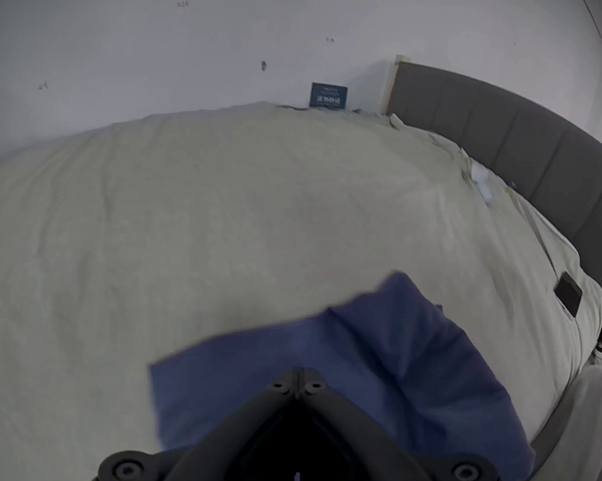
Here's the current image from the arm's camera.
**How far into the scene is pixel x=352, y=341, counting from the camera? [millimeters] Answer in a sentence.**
The camera is 190 mm from pixel x=352, y=341.

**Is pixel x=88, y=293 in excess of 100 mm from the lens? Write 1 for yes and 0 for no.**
1

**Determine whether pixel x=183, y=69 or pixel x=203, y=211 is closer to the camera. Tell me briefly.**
Looks like pixel x=203, y=211.

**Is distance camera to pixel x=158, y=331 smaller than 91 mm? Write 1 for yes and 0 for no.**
0

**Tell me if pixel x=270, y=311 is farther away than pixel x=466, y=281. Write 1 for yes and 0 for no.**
0

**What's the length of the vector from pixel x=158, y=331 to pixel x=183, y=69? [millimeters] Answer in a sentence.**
My estimate is 1027 mm.

